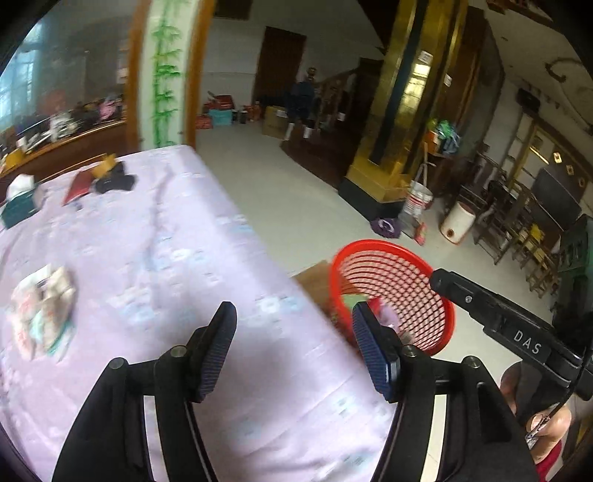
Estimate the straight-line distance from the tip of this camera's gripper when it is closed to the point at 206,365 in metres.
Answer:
0.068

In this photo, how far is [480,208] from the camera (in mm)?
2113

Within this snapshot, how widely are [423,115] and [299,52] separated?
3756mm

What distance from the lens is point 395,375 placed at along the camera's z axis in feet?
0.215

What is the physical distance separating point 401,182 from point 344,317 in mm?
1934

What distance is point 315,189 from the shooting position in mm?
2193

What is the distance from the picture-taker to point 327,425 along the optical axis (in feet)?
0.544

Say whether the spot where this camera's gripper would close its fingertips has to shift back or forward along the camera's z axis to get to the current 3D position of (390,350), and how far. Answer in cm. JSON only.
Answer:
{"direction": "back", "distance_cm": 5.5}

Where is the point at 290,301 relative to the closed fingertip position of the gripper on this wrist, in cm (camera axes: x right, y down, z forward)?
(-0.5, 3.2, 13.9)

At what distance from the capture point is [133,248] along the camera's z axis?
28.5 cm

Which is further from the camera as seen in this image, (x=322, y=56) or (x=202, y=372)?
(x=322, y=56)

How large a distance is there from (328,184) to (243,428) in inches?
93.21

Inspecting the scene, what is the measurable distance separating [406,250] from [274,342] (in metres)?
0.266

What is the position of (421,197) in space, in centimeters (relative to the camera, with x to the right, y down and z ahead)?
(120.7, -47.0, 190.4)

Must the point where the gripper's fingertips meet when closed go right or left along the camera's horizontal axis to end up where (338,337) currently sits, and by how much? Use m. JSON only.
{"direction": "right", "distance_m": 0.051}

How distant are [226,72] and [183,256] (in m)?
4.462

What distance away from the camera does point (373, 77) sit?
2456 millimetres

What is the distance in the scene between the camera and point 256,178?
2.152 meters

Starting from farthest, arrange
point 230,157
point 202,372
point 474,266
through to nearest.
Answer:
point 230,157, point 474,266, point 202,372

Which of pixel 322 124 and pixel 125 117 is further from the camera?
pixel 322 124

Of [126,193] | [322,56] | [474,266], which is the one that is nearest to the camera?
[126,193]

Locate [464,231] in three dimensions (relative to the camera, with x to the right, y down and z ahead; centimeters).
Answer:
(180.4, -15.7, 192.9)

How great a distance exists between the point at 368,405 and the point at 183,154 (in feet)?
2.259

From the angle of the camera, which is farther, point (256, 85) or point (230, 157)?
point (256, 85)

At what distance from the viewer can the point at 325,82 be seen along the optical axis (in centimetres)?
231.4

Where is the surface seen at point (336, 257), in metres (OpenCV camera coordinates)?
(0.057, 0.015, 0.311)

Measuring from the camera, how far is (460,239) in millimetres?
2012
